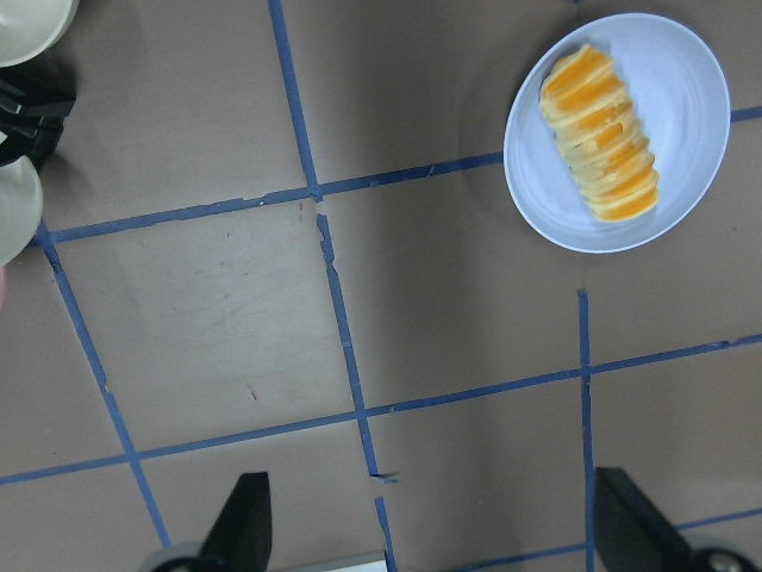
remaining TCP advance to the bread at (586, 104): 302 mm
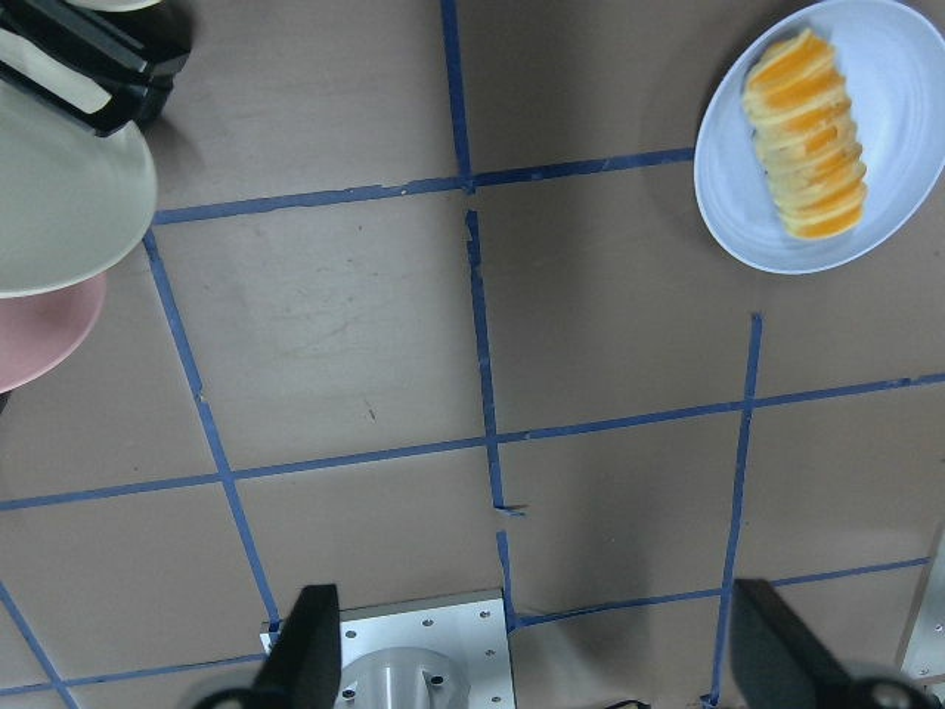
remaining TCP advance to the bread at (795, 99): 331 mm
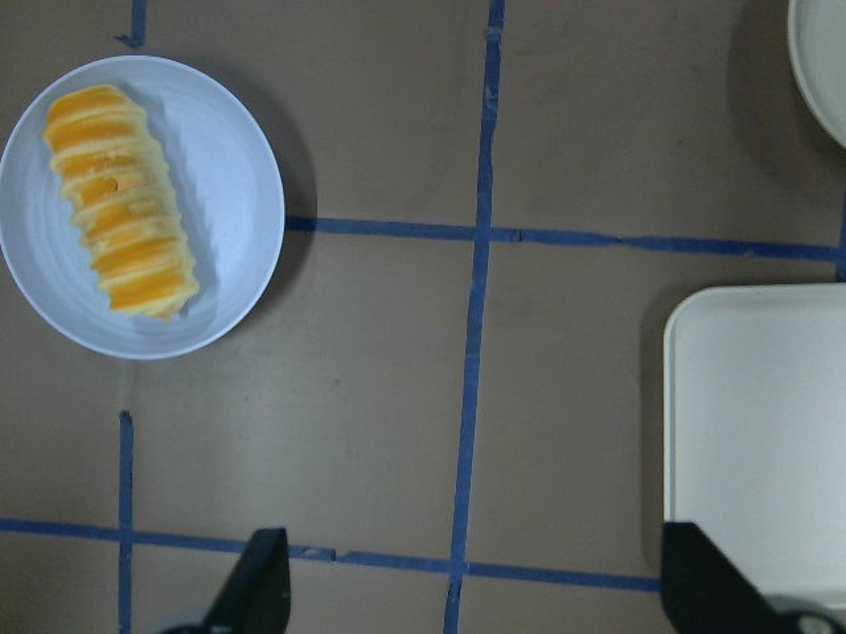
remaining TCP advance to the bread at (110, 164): 238 mm
